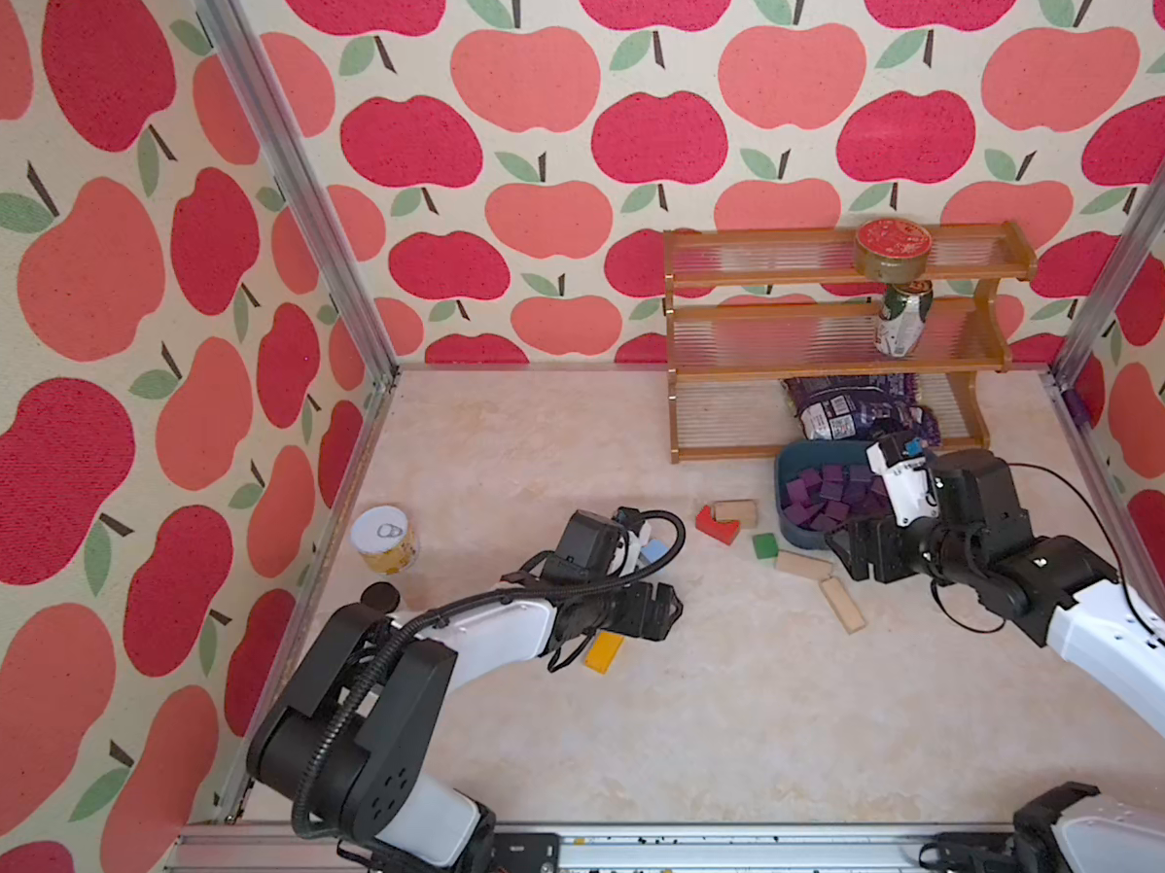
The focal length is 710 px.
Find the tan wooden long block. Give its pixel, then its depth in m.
(852, 620), 0.935 m
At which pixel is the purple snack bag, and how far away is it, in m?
(828, 406), 1.085 m
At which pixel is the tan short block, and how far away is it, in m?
(747, 511), 1.028 m
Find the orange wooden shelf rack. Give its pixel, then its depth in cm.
(776, 335), 121.8 cm
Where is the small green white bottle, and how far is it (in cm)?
(902, 310), 95.9 cm
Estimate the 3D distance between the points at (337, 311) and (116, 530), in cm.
53.9
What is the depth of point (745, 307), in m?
1.162
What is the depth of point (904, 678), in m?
0.900
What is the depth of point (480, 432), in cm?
115.1
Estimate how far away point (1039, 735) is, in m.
0.850
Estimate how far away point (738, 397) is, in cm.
119.4
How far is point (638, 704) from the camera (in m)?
0.871
